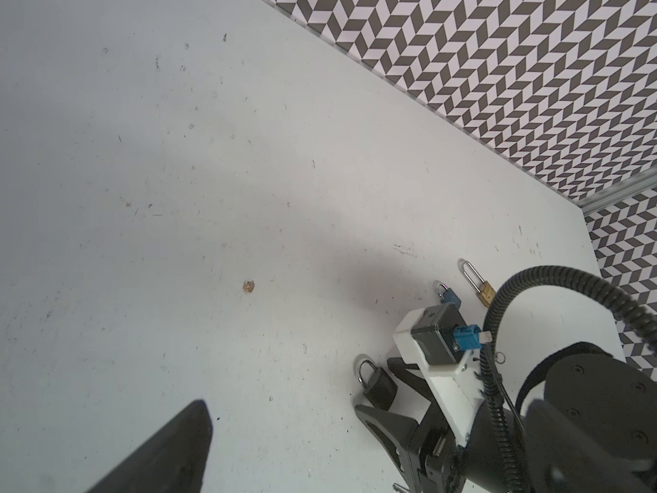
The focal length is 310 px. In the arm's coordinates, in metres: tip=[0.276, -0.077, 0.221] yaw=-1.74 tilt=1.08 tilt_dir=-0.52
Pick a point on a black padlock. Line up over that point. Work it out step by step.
Black padlock: at (377, 384)
Where the gripper would land: (218, 424)
Offset right in the picture: about 0.143 m
Offset up in the picture: about 0.032 m
Picture right, in the arm's axes = (cos(yaw), sin(yaw)) = (cos(-1.74), sin(-1.74)) = (-0.168, -0.986)
Picture up, in the arm's axes = (-sin(yaw), cos(yaw)) = (0.986, -0.168)
Move = offset right * picture right + offset up * picture up = 0.143 * (-0.168, -0.986) + 0.032 * (0.986, -0.168) = (0.008, -0.146) m
New position = tip + move = (0.276, -0.077) + (0.008, -0.146) = (0.284, -0.223) m
Distance to move = sqrt(0.008^2 + (-0.146)^2) = 0.146 m
Lined up already (within 0.02 m)? 0.146 >= 0.02, so no
